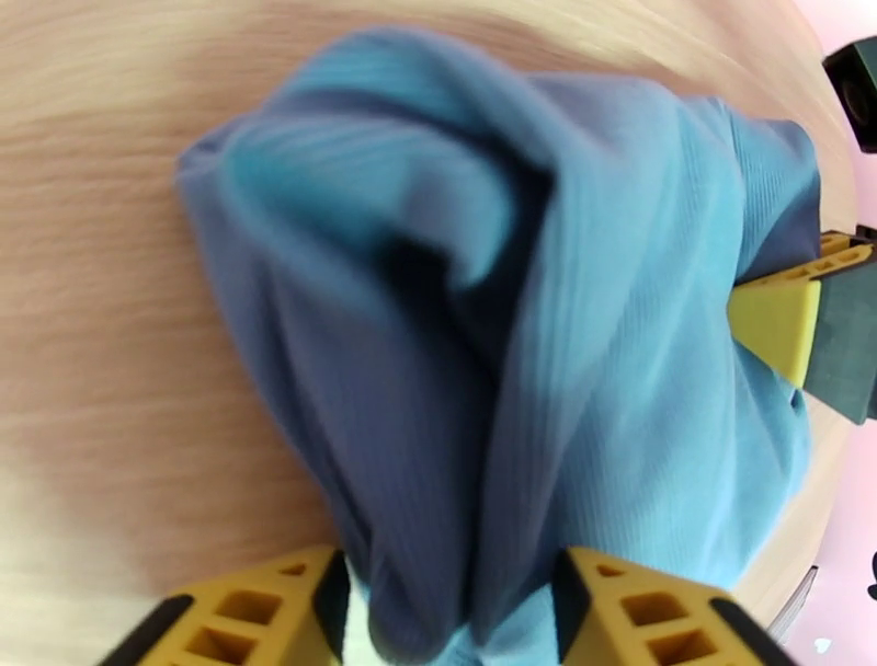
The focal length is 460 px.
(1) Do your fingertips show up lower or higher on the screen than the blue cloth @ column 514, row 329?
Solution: lower
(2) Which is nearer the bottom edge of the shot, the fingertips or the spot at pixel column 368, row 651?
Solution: the spot at pixel column 368, row 651
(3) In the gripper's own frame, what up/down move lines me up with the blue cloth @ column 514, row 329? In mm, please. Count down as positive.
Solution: -49
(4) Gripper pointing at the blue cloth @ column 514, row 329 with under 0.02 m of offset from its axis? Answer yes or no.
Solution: no
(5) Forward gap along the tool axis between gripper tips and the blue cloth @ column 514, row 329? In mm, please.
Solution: 16
